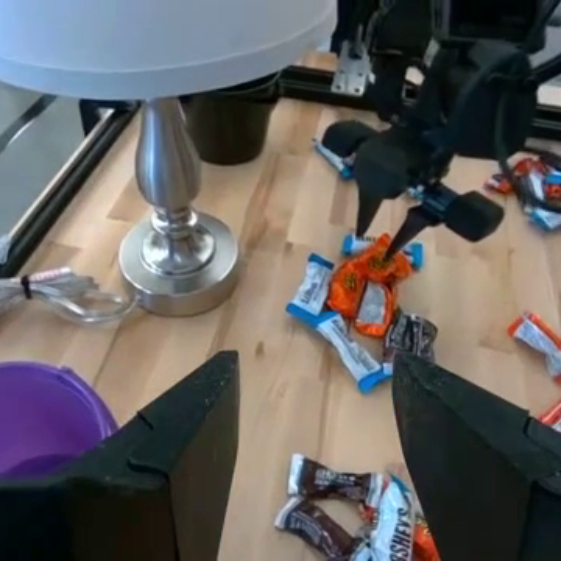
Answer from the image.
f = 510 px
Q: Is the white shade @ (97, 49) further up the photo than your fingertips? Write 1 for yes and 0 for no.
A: 1
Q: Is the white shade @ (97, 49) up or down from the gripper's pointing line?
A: up
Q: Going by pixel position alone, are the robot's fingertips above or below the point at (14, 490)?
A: above
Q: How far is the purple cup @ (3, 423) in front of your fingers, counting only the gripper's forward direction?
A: 223 millimeters
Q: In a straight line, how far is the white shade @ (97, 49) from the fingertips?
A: 220 millimeters
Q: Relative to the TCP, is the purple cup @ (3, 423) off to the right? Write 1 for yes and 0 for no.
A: 0
